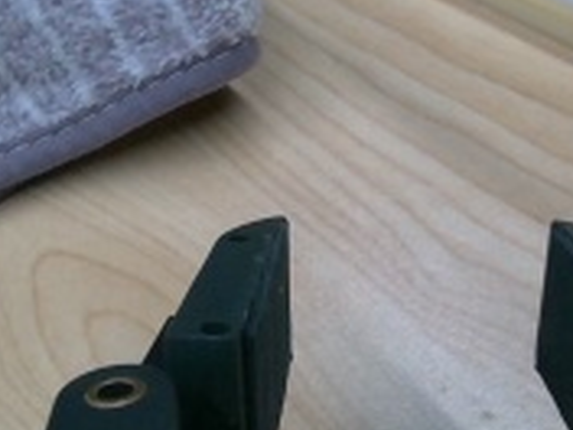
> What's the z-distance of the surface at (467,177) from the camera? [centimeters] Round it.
16 cm
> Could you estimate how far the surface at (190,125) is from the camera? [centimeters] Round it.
18 cm
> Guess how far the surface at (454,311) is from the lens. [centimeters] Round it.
14 cm
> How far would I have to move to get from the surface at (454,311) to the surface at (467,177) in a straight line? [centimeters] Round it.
4 cm
